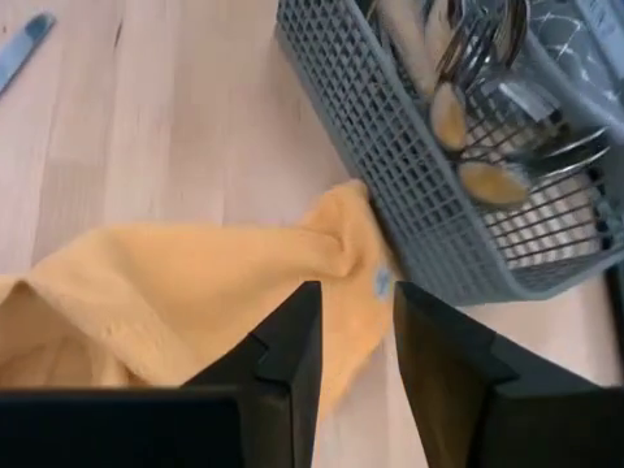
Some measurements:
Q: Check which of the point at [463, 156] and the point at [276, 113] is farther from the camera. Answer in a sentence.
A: Of the point at [463, 156] and the point at [276, 113], the one sitting further away is the point at [276, 113].
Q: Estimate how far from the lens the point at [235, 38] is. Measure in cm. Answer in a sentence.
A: Along the camera's viewing axis, the point at [235, 38] is 40.5 centimetres out.
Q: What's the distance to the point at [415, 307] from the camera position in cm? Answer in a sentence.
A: The estimated depth of the point at [415, 307] from the camera is 8.6 centimetres.
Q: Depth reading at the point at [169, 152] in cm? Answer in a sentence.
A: The point at [169, 152] is at a depth of 36.5 centimetres.
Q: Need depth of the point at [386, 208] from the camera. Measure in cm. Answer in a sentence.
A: In camera coordinates, the point at [386, 208] has a depth of 35.0 centimetres.
